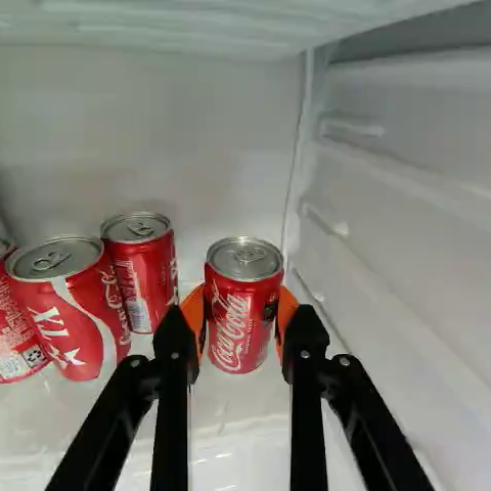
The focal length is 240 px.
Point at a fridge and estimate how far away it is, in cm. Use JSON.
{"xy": [372, 137], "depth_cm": 18.6}
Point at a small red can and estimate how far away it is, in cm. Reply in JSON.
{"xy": [139, 239], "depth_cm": 18.5}
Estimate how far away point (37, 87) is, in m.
0.191
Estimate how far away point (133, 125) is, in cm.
22.0
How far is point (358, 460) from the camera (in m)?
0.098
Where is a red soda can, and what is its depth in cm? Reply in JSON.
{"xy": [65, 291], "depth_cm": 14.5}
